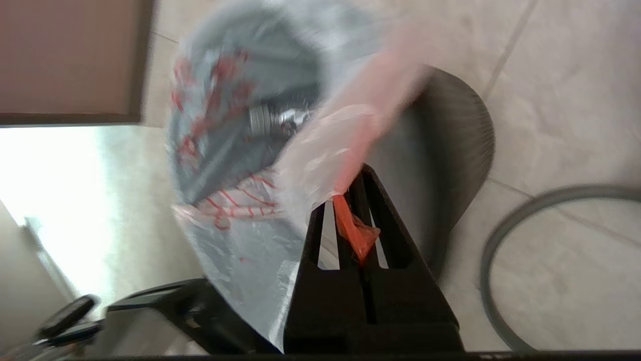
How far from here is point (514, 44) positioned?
0.391m

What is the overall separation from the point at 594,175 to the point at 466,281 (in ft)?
0.692

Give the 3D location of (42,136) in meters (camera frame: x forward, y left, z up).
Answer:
(0.896, 0.785, 0.127)

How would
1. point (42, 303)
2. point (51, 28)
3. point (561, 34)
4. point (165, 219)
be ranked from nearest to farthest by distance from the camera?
point (561, 34) < point (51, 28) < point (165, 219) < point (42, 303)

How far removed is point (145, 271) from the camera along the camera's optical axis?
0.793 metres

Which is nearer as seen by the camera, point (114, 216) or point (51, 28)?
point (51, 28)

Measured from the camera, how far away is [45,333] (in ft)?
1.190

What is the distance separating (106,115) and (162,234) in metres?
0.282

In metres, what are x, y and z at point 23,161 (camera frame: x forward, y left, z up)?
(0.967, 0.904, 0.063)

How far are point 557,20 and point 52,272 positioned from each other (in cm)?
136.5

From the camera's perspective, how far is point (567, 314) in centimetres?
41.8

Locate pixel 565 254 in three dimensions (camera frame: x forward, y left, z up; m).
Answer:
(0.408, -0.311, -0.093)

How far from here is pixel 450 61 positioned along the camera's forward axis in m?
0.426

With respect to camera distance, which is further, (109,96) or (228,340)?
(109,96)

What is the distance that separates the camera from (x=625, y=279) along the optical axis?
385 millimetres

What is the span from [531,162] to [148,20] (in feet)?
2.323

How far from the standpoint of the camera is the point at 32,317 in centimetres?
95.1

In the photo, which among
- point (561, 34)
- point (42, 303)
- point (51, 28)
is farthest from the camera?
point (42, 303)

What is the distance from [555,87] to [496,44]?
86mm

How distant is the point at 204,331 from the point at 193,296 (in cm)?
4.9

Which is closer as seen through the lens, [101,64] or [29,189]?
[101,64]

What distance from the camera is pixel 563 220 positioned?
0.402 m

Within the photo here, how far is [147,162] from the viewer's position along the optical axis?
72.4 cm
